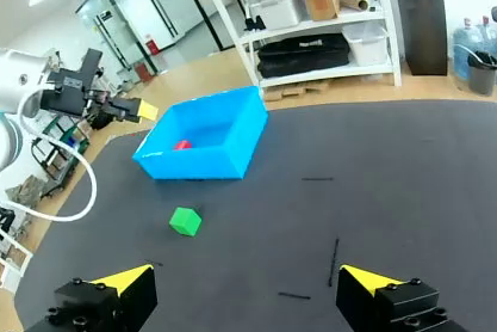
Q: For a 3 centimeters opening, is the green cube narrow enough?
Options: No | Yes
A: No
